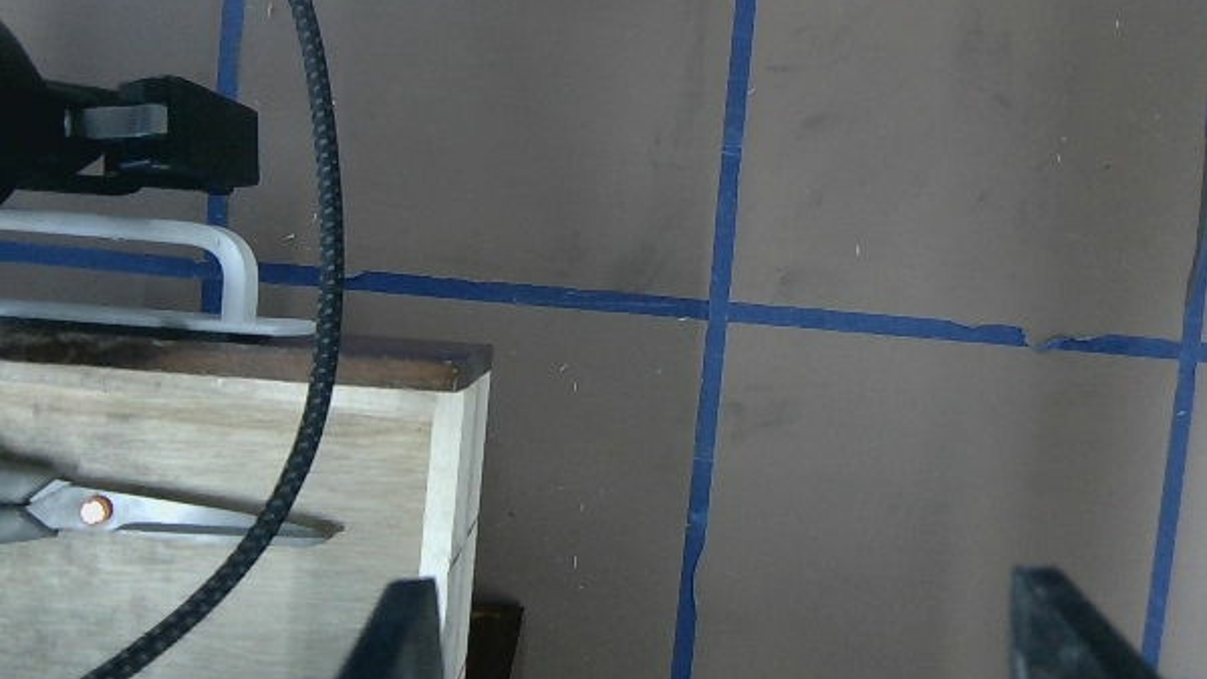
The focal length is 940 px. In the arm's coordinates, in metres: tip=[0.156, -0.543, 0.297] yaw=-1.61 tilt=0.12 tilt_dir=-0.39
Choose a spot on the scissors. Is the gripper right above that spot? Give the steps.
Scissors: pixel (43, 506)
Where the gripper would land: (655, 377)
Error right in the picture ~ -0.216 m
Error up in the picture ~ -0.024 m
Picture right, in the arm's axes = (cos(yaw), sin(yaw)) = (cos(-1.61), sin(-1.61)) = (-0.039, -0.999)
Picture up, in the arm's axes = (-sin(yaw), cos(yaw)) = (0.999, -0.039)
Move = error right * picture right + error up * picture up = -0.216 * (-0.039, -0.999) + (-0.024) * (0.999, -0.039) = (-0.016, 0.217) m
New position = tip + move = (0.156, -0.543) + (-0.016, 0.217) = (0.140, -0.326) m
Length of the move = sqrt((-0.016)**2 + 0.217**2) = 0.218 m
Lined up (within 0.02 m)? 0.218 >= 0.02, so no
